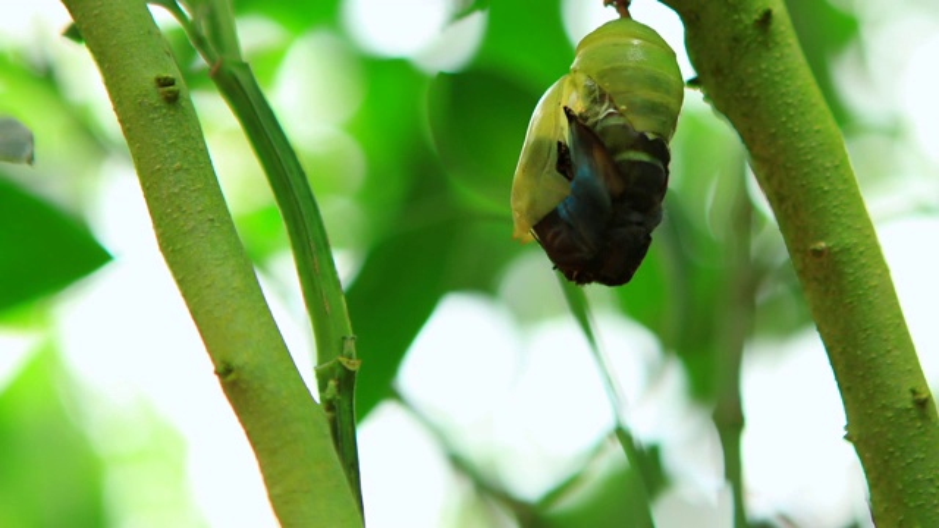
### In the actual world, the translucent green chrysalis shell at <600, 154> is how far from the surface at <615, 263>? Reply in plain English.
Looks like 0.5 inches.

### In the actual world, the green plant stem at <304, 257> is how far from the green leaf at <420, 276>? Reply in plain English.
Looks like 3.9 inches.

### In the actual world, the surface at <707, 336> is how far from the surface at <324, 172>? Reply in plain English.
Looks like 3.6 inches.

